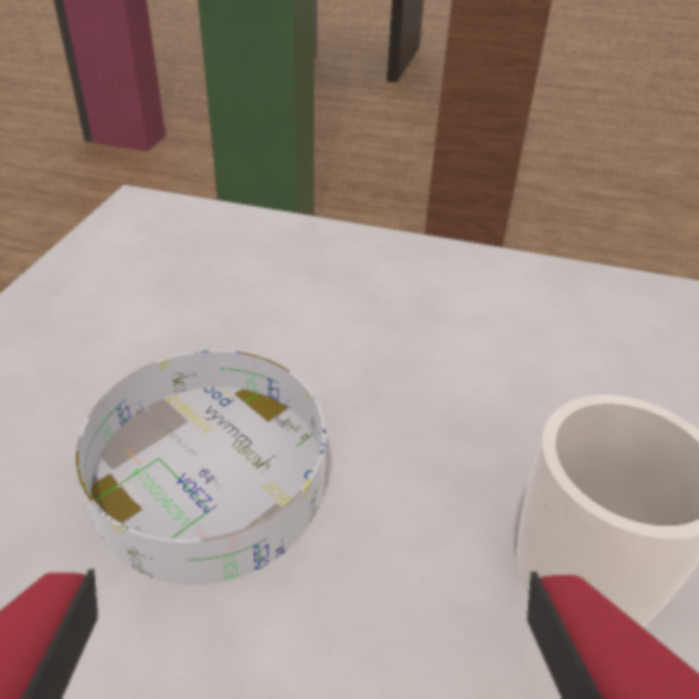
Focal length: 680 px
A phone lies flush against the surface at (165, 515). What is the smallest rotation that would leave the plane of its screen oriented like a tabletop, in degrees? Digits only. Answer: 0
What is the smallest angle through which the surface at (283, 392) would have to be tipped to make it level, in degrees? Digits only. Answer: 88
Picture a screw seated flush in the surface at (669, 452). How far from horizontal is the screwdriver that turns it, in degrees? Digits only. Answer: 0
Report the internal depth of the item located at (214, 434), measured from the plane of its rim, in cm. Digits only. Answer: 2
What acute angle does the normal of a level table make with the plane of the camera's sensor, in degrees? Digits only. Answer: 42
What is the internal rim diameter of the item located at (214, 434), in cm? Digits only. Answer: 10
